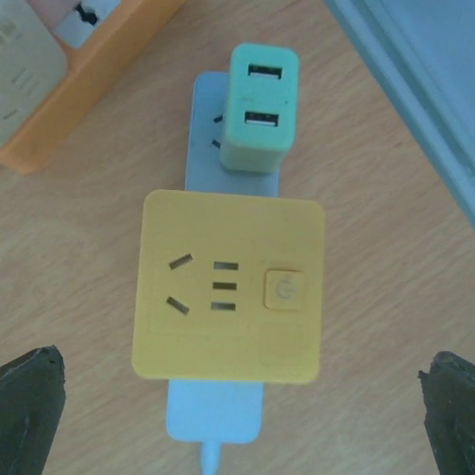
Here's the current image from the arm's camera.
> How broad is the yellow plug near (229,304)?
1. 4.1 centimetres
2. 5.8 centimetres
2.
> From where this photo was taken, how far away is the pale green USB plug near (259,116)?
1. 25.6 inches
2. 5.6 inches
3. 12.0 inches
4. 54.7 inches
2.
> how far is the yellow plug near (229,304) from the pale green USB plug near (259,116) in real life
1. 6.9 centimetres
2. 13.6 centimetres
1.
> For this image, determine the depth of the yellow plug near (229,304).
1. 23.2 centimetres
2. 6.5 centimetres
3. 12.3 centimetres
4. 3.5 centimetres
3.
